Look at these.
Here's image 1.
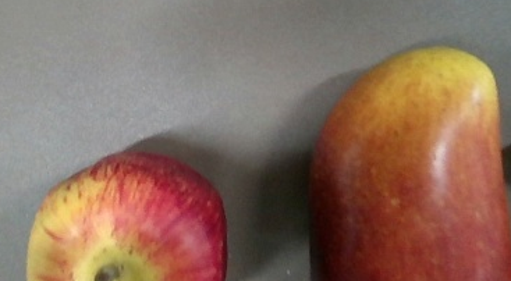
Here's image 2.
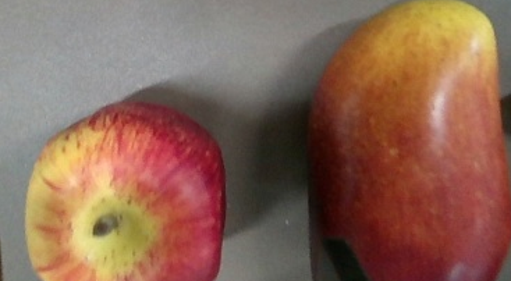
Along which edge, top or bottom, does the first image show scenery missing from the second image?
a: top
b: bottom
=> a
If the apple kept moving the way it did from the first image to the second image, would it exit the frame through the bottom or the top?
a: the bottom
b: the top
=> b
